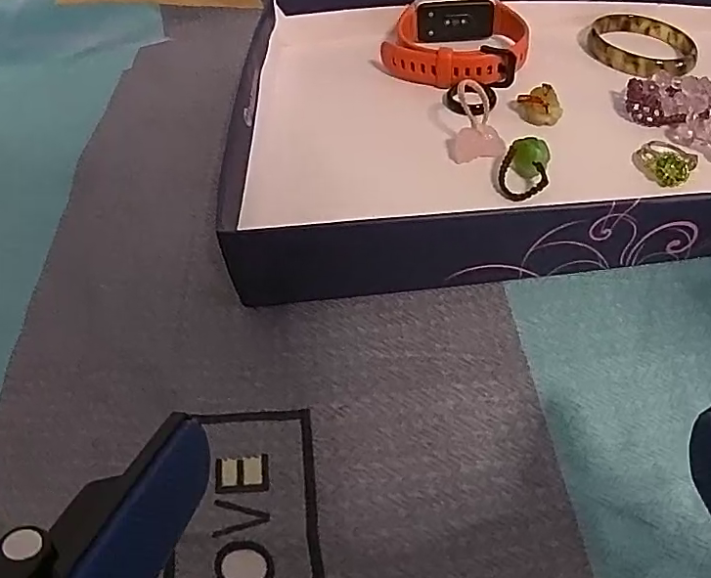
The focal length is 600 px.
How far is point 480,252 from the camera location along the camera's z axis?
0.571 feet

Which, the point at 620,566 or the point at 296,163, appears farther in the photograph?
the point at 296,163

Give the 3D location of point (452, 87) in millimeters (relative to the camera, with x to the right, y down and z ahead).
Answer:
(42, -89, 254)

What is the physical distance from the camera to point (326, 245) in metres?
0.17

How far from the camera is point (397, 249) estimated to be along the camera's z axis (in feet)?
0.56

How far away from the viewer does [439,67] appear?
25.2 centimetres

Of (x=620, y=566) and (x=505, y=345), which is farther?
(x=505, y=345)

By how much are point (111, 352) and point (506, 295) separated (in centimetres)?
12.6

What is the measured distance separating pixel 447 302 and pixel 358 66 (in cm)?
15.1

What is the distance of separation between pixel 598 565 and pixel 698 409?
5.6 centimetres

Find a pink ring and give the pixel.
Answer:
(472, 125)

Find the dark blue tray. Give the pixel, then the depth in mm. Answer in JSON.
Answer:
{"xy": [541, 257], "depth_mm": 177}

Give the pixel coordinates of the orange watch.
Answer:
(455, 44)

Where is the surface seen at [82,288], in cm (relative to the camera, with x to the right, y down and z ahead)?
(-9.8, 0.1, 20.0)

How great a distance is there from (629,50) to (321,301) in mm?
222

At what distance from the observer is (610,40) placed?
11.28 inches

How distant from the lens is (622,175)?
8.40 inches

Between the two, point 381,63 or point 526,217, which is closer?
point 526,217

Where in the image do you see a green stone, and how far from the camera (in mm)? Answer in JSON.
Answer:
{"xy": [665, 166], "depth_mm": 208}

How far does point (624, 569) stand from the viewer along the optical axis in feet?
0.40

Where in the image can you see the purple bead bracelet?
[678, 98]

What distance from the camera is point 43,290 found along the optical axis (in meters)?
0.20

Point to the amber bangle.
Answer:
(641, 47)
